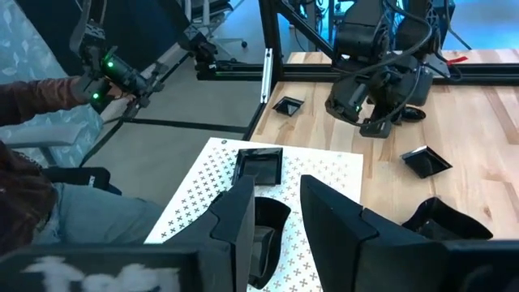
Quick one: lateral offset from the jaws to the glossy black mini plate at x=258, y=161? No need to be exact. 0.01 meters left
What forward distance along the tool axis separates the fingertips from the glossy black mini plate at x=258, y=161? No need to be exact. 0.23 meters
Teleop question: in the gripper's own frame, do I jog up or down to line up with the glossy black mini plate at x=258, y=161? down
